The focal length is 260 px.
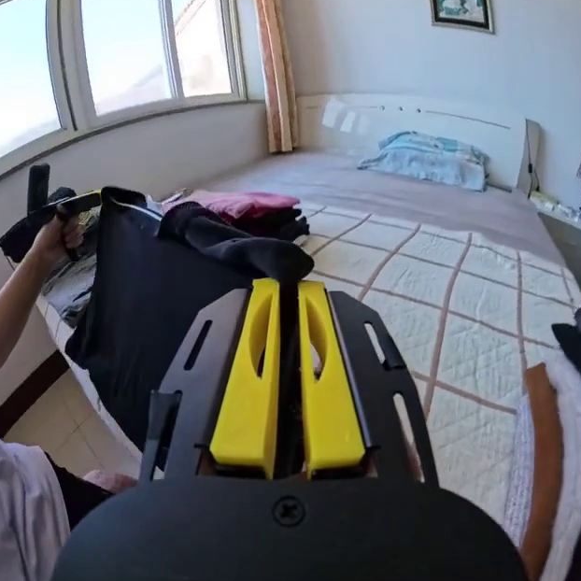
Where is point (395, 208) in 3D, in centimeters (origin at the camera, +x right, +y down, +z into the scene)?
(54.5, -43.5, 127.6)

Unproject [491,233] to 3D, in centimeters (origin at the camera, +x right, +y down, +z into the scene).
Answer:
(95.6, -29.7, 102.0)

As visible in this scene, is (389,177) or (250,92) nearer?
(389,177)

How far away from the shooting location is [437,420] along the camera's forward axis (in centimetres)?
40.5

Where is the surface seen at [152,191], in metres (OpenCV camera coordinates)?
(-1.066, -0.782, 1.814)

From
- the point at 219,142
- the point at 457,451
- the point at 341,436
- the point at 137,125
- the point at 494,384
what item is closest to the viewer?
the point at 341,436

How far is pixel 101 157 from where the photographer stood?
1.430 meters

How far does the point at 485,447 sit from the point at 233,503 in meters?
0.530

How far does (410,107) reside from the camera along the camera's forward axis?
2.035 metres

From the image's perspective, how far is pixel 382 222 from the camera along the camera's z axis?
113.1cm

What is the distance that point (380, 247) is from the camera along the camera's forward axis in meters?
0.946

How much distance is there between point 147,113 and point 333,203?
165.2cm

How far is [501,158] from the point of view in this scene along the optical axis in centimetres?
176.1

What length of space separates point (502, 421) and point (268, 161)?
2.697 m

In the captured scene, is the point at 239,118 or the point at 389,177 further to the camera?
the point at 239,118

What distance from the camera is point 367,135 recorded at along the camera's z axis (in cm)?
242.2

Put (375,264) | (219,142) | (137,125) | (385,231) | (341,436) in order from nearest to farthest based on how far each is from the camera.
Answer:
(341,436)
(375,264)
(385,231)
(137,125)
(219,142)

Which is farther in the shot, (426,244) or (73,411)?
(73,411)

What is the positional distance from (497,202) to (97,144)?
2.745 metres

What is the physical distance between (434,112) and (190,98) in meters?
2.292

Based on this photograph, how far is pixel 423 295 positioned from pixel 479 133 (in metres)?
2.256

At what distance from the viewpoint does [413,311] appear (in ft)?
2.150

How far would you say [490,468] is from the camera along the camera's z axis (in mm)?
305
